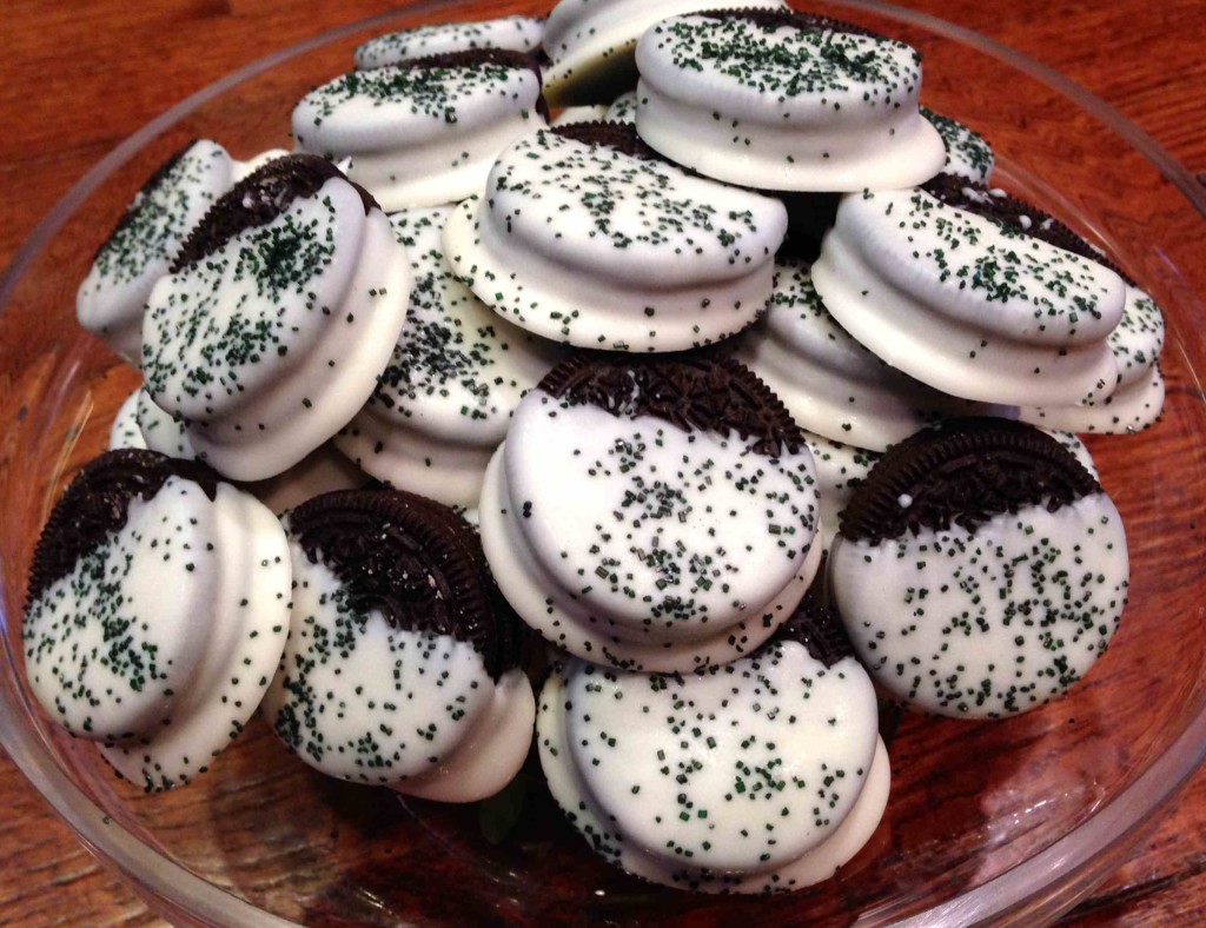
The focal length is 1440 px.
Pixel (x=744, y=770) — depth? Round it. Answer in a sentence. That's 21 centimetres.
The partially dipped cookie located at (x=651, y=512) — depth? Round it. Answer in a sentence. That's 21 centimetres.
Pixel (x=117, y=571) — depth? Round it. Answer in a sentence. That's 22 centimetres.
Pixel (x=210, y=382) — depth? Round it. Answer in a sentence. That's 21 centimetres.
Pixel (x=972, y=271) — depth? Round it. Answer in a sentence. That's 21 centimetres.
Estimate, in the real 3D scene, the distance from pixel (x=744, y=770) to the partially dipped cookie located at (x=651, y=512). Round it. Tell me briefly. Straight line: 4 centimetres.
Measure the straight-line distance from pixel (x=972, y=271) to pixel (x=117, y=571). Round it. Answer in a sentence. I'd say 14 centimetres.
